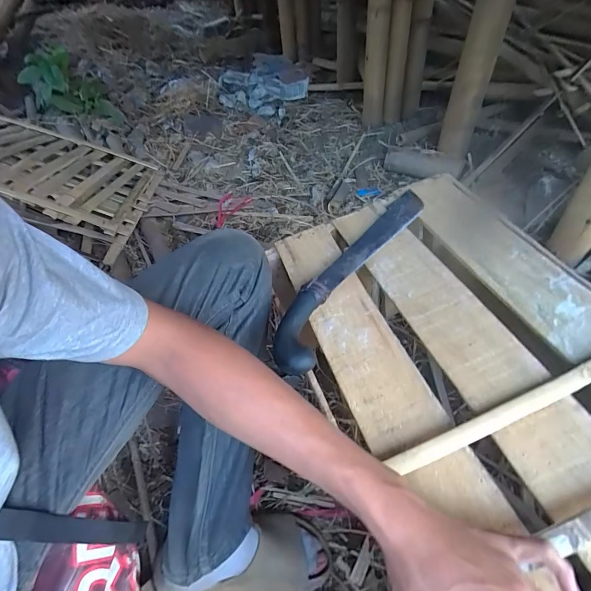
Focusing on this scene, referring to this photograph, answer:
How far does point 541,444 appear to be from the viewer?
339 millimetres

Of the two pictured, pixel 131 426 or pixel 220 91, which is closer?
pixel 131 426

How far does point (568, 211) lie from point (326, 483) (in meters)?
0.896

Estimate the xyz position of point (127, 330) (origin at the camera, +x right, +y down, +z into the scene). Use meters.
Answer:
(-0.134, 0.028, 0.283)

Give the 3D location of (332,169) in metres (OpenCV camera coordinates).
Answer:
(0.139, -0.470, 1.316)

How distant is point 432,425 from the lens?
0.371 meters

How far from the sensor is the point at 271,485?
0.643m

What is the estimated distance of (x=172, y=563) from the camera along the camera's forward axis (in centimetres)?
47.4

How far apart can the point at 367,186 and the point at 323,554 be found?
104.7cm

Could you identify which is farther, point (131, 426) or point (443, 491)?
point (131, 426)

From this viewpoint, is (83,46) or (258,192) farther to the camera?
(83,46)

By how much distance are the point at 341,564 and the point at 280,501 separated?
0.441 feet

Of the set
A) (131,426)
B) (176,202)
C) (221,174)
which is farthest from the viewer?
(221,174)

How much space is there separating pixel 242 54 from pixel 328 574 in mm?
2246

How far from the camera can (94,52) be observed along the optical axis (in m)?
2.091

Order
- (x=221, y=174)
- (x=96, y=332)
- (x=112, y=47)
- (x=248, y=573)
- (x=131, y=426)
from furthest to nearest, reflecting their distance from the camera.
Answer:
(x=112, y=47)
(x=221, y=174)
(x=248, y=573)
(x=131, y=426)
(x=96, y=332)

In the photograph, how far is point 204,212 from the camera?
1.115 meters

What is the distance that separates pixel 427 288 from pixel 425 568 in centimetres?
31.3

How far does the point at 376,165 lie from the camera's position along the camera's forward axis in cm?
129.6

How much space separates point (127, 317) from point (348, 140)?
1.371m

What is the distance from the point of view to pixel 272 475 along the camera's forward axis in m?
0.651

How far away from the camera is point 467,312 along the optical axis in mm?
436

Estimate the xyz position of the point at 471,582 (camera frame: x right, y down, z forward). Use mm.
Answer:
(117, 191, 236)
